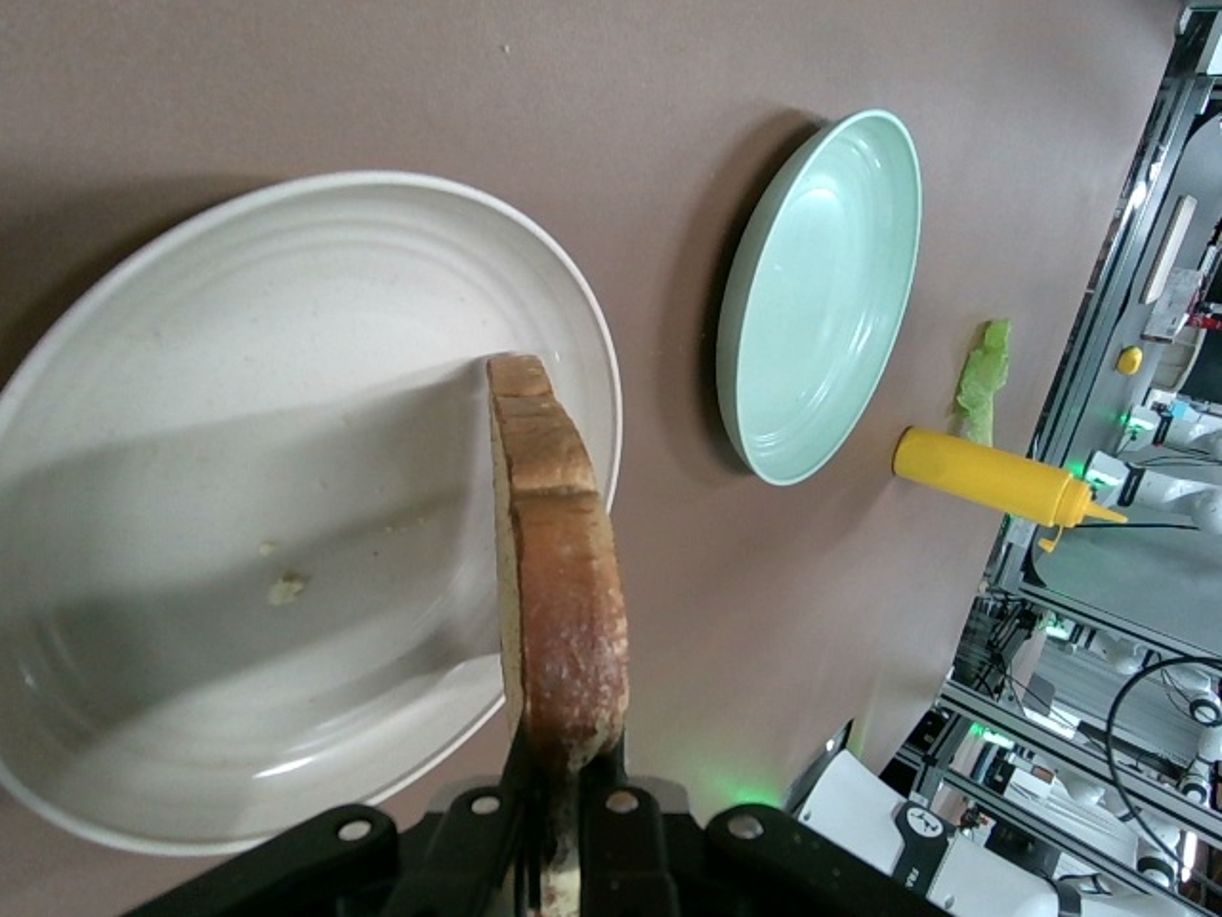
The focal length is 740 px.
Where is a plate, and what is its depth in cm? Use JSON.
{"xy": [825, 258], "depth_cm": 42.2}
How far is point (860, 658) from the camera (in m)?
0.841
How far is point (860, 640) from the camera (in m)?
0.814
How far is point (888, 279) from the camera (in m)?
0.468
